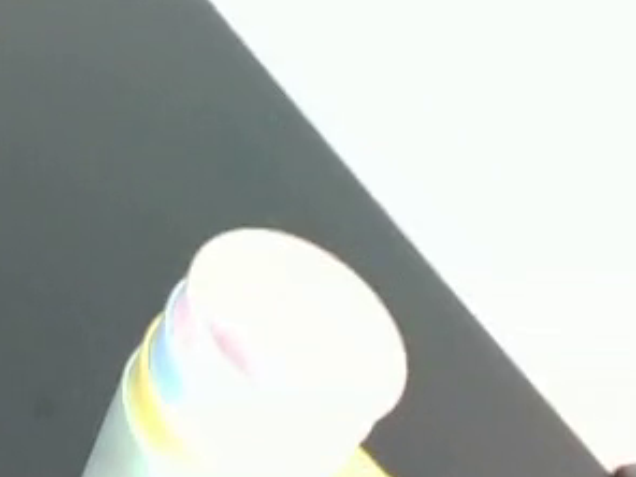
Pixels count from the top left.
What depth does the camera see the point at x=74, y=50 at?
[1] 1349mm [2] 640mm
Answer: [2]
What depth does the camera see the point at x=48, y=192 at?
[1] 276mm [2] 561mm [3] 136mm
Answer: [2]
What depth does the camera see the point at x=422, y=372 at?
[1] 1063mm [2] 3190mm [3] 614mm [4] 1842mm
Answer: [3]
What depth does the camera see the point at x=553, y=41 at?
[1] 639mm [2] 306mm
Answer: [1]
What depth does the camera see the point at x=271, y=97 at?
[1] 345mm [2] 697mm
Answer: [2]
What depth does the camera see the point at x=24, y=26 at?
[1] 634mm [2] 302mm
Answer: [1]
